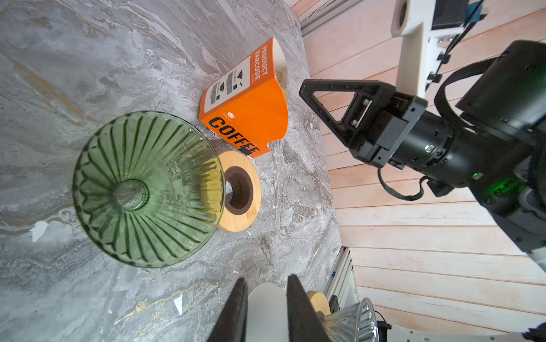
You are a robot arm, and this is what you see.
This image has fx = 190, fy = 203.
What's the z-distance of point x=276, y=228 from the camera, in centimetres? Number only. 36.0
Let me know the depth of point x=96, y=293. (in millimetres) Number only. 147
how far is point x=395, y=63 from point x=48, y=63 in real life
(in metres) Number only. 0.697
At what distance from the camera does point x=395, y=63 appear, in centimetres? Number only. 56.6
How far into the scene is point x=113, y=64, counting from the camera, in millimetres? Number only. 180
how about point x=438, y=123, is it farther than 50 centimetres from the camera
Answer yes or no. No
